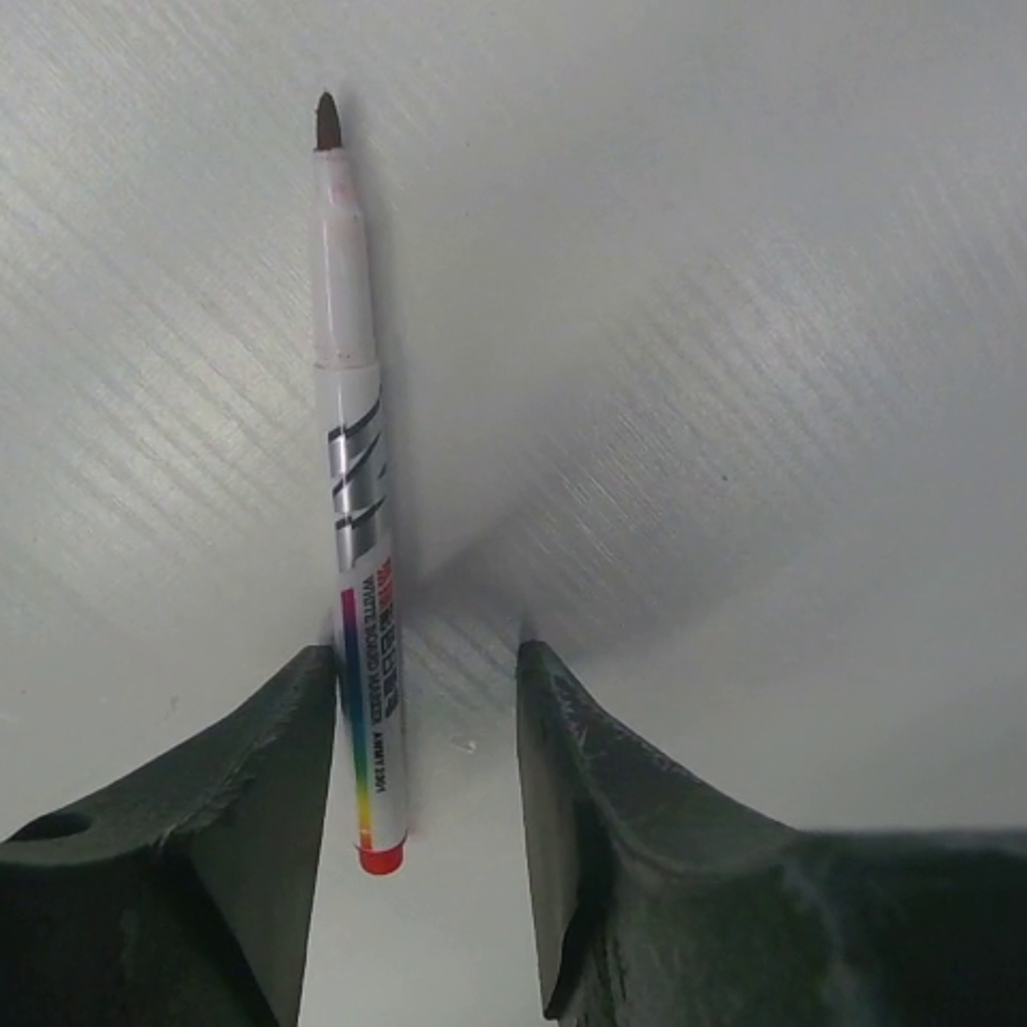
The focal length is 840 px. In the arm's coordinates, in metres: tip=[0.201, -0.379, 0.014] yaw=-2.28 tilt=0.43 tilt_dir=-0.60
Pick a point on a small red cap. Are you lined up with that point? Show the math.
Small red cap: at (382, 860)
Going straight down, the gripper lands at: (425, 659)
Error right in the picture ≈ -0.008 m
Error up in the picture ≈ -0.043 m
Picture right, in the arm's axes = (cos(yaw), sin(yaw)) = (cos(-2.28), sin(-2.28)) = (-0.651, -0.759)
Picture up, in the arm's axes = (-sin(yaw), cos(yaw)) = (0.759, -0.651)
Move = error right × picture right + error up × picture up = -0.008 × (-0.651, -0.759) + (-0.043) × (0.759, -0.651) = (-0.027, 0.034) m
Goal = tip + move = (0.201, -0.379) + (-0.027, 0.034) = (0.174, -0.345) m
Length of the move = √((-0.027)² + 0.034²) = 0.043 m
Lined up (within 0.02 m)? 0.043 ≥ 0.02, so no
